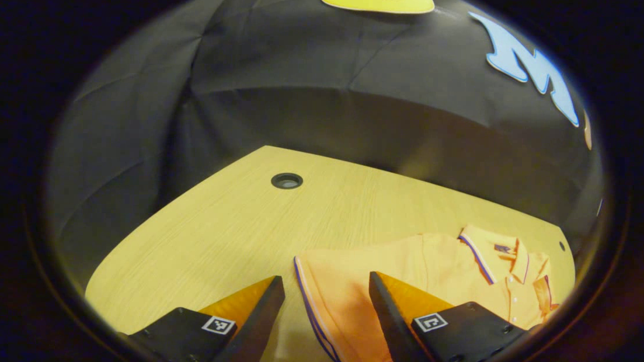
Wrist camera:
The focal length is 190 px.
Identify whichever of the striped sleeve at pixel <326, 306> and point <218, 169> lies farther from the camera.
From the camera's viewpoint, the farther of the striped sleeve at pixel <326, 306> and point <218, 169> is point <218, 169>.
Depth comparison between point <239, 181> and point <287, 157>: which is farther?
Of point <239, 181> and point <287, 157>, the one sitting further away is point <287, 157>.
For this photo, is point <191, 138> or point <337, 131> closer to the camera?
When point <191, 138> and point <337, 131> are compared by distance to the camera, the closer is point <337, 131>.
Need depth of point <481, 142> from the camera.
The camera sees point <481, 142> at a depth of 0.287 metres.
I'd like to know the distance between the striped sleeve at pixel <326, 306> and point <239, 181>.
The estimated distance from point <239, 181> to the striped sleeve at pixel <326, 306> is 0.267 metres.
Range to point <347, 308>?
In this image, the depth of point <347, 308> is roughly 0.128 metres.
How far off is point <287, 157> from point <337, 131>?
The distance from point <337, 131> to point <287, 157> is 0.131 metres.
